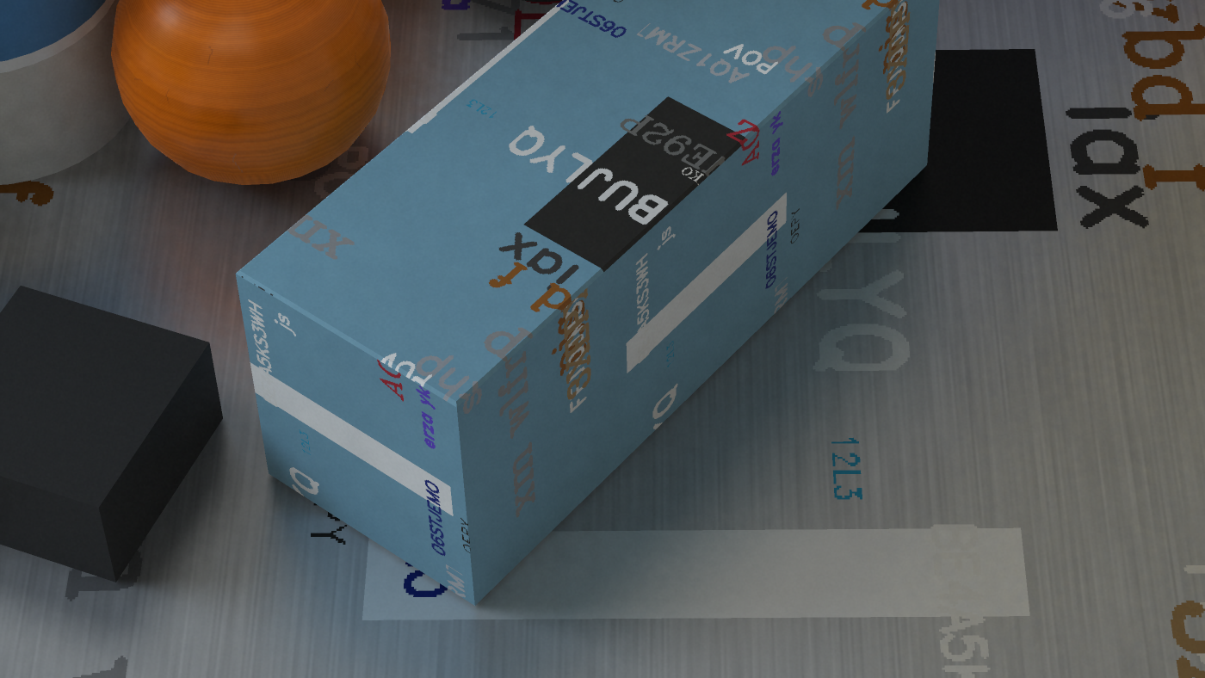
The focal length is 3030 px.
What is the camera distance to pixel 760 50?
0.746 metres

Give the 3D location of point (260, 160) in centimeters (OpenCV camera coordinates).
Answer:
(-8.9, -4.7, 79.0)

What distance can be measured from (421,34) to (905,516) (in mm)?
218

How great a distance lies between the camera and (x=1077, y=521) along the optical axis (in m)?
0.738

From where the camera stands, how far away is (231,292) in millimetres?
797

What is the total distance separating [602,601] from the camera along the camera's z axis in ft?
2.378

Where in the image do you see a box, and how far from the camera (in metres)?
[571, 258], 0.699 metres

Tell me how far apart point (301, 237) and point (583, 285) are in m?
0.068

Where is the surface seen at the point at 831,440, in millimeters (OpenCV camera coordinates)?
(57, 25, 757)

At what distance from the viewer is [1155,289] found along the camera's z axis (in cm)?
78.9

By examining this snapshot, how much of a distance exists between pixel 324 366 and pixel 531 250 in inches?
2.15

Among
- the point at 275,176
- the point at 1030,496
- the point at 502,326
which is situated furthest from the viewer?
the point at 275,176

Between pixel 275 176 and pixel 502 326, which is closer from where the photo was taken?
pixel 502 326

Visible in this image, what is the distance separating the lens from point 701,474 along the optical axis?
751 mm

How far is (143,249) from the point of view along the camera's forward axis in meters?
0.808

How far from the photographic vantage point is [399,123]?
2.750 feet

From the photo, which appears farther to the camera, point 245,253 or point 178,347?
point 245,253

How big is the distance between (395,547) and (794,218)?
0.435 feet
